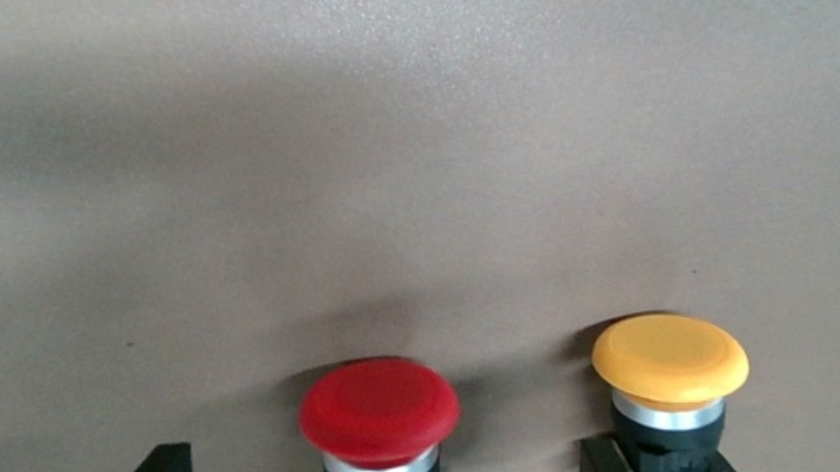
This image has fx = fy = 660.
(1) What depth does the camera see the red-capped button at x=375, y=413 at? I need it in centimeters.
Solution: The camera is 15.7 centimeters from the red-capped button at x=375, y=413.
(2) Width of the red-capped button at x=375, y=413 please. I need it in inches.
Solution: Best guess: 1.5 inches.
